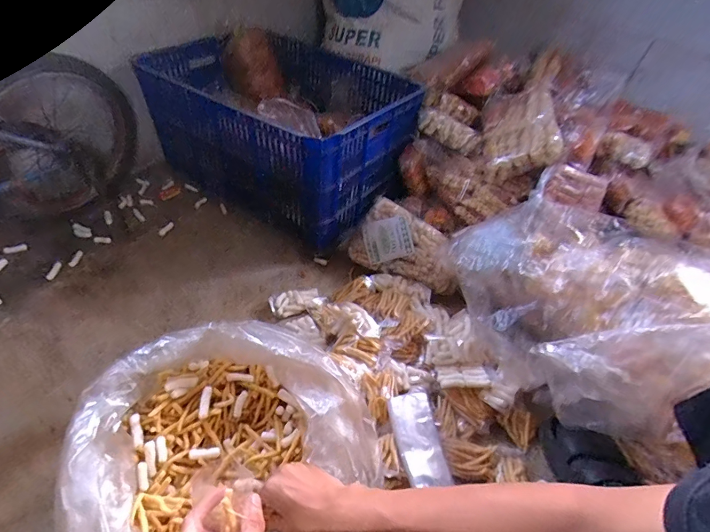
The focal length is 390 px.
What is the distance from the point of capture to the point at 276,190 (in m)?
0.851

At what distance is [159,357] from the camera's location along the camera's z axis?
0.549 m

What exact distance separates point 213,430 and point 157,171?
77.3cm

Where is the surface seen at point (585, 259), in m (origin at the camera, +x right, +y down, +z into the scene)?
(0.399, -0.011, 0.675)

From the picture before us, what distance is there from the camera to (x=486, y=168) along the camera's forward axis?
895 millimetres

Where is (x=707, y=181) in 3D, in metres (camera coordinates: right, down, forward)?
(0.812, -0.195, 0.901)

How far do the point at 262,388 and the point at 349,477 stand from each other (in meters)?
0.188

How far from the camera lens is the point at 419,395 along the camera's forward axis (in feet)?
2.174

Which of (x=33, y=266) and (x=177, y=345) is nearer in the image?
(x=177, y=345)

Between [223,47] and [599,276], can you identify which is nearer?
[599,276]

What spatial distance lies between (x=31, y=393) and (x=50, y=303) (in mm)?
198

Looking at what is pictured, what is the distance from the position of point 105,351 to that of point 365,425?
50.3 cm

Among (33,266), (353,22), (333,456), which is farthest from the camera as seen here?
(353,22)

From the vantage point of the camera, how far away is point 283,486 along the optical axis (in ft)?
1.473

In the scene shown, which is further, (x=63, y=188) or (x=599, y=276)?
(x=63, y=188)

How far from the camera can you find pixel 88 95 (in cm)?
86.5

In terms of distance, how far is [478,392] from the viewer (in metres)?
0.678

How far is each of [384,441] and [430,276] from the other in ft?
1.190

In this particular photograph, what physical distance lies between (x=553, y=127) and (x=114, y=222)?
1.024m

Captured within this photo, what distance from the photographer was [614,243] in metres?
0.714

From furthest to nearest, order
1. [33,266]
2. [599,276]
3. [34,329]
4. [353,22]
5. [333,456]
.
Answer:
[353,22] > [33,266] > [34,329] > [599,276] > [333,456]

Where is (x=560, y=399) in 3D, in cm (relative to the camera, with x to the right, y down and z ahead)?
(29.7, 19.3, 56.7)

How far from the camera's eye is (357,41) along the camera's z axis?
104.8cm
